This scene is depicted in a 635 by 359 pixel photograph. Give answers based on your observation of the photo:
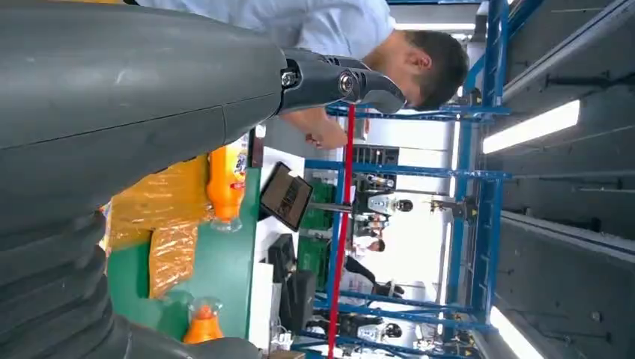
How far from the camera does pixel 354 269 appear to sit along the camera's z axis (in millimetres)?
2756

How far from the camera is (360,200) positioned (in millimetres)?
4139
